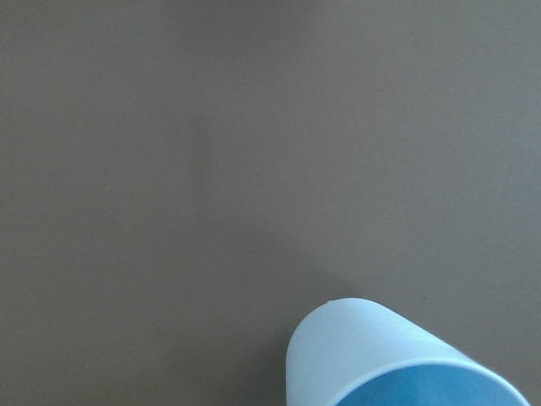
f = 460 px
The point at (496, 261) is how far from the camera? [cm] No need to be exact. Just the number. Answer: 23
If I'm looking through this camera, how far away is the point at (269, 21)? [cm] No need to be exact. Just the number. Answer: 23
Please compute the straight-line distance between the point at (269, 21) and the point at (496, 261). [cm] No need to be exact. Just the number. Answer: 17
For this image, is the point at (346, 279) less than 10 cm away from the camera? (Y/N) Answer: N
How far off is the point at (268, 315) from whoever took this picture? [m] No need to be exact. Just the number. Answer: 0.22
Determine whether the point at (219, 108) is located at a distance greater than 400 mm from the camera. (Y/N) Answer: N
